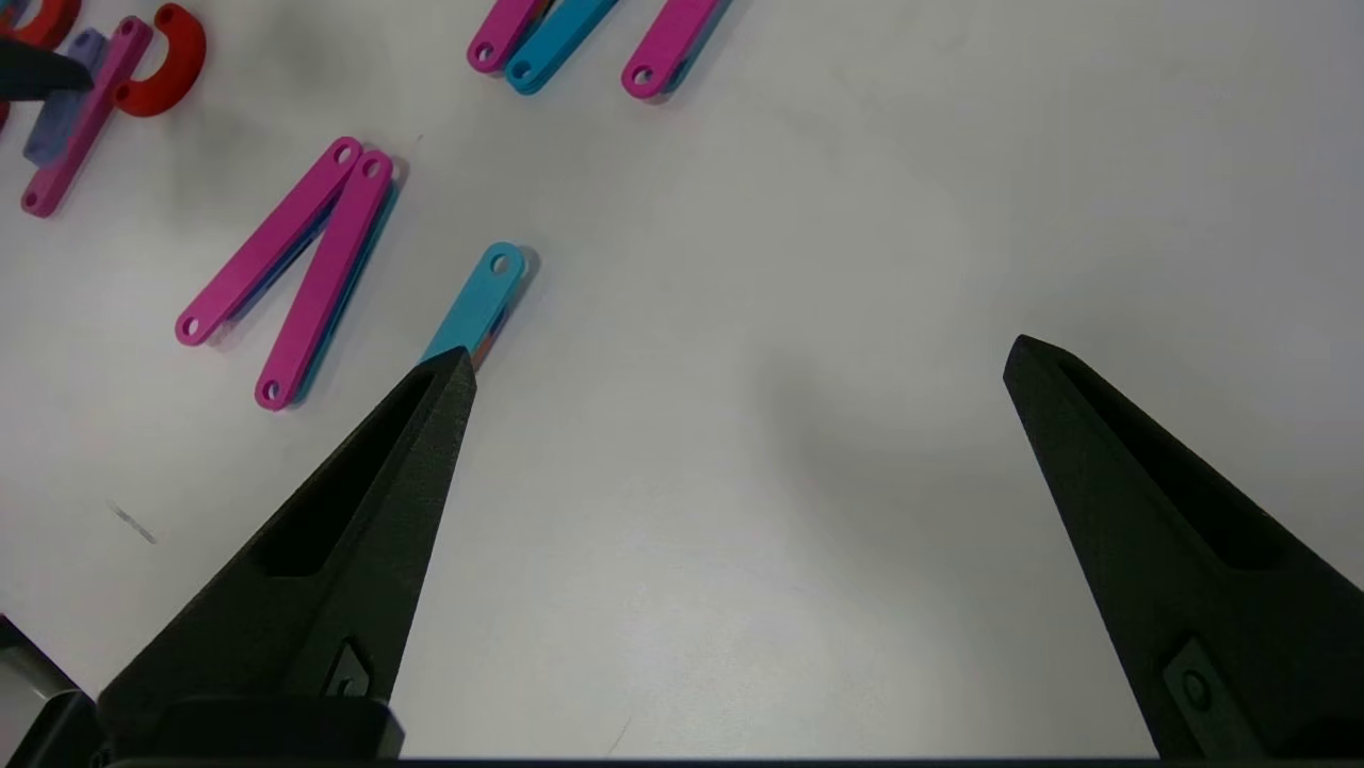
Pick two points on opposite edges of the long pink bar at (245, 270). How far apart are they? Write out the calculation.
Actual span ≈ 13.0 cm
Endpoints: (182, 343), (359, 141)
Span in the image = √((359 − 182)² + (343 − 141)²) = 269 px
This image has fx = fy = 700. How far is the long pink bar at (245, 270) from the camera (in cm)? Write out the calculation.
Distance from the camera = focal length × actual span / span in the image = 700 × 13.0 / 269 = 33.8 cm
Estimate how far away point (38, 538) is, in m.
0.347
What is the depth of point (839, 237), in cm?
27.0
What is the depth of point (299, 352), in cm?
31.2
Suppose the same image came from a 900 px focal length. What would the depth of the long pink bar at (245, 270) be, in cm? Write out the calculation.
Distance from the camera = focal length × actual span / span in the image = 900 × 13.0 / 269 = 43.5 cm
